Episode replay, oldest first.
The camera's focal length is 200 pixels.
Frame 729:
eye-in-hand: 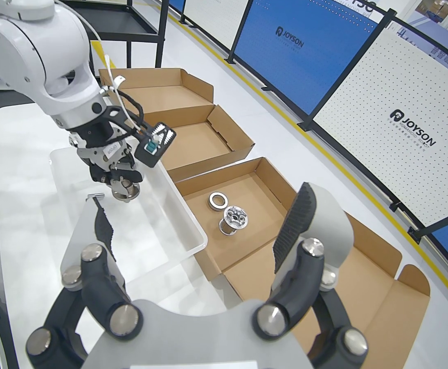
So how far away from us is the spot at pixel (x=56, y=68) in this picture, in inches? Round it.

8 inches

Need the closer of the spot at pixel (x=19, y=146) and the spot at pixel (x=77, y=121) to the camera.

the spot at pixel (x=77, y=121)

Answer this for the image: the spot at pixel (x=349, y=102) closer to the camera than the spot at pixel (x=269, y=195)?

no

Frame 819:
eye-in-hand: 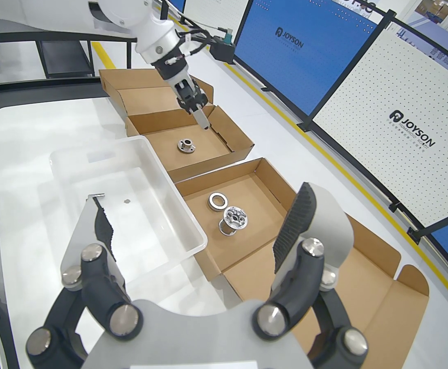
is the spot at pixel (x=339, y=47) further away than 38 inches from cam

yes

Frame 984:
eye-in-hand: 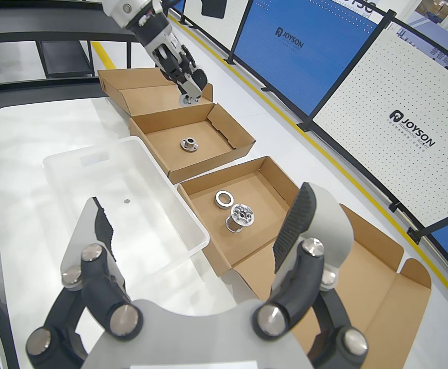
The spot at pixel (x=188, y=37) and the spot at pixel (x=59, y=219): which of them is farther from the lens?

the spot at pixel (x=188, y=37)

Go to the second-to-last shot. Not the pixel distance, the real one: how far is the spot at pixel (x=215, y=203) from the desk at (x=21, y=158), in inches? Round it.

18 inches

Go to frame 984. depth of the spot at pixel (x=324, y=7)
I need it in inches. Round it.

59 inches

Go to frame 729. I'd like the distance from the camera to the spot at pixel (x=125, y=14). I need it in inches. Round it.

28 inches

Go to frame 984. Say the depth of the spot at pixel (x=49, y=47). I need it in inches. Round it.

62 inches

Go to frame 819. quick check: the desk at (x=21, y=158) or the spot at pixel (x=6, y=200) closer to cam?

the spot at pixel (x=6, y=200)

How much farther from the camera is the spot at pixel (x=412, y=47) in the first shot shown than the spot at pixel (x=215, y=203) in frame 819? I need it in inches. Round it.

29 inches

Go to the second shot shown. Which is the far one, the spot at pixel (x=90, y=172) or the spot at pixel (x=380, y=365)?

the spot at pixel (x=90, y=172)

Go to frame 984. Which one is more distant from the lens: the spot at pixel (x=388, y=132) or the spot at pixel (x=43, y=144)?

the spot at pixel (x=388, y=132)

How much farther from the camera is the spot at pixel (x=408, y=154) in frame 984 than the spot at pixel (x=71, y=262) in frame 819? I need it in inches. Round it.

54 inches

